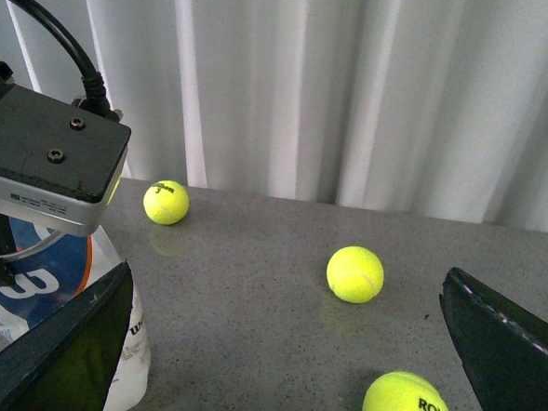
How far should the end effector advance along its axis to be level with the yellow tennis ball at (354, 269) (mm)?
Along where the gripper points, the separation between its tips and the yellow tennis ball at (354, 269) is 252 millimetres.
Is the yellow tennis ball at (354, 269) sitting left or right of the fingertips?
From the hand's current position, the yellow tennis ball at (354, 269) is to the right.
